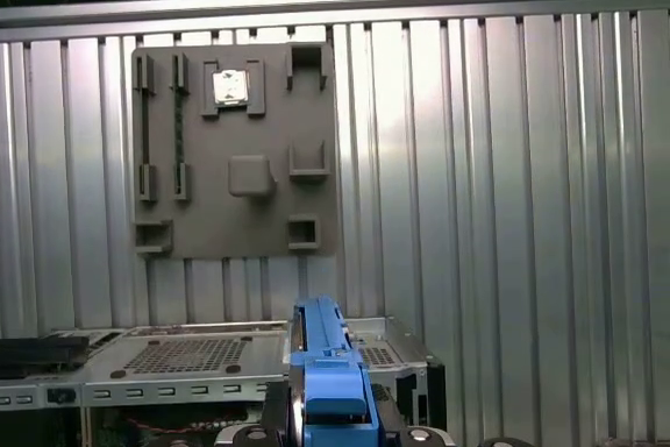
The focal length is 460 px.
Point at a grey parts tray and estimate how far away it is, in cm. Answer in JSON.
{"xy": [236, 160], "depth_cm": 33.2}
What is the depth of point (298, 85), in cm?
46.6
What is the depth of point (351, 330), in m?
0.460
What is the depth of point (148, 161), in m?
0.462
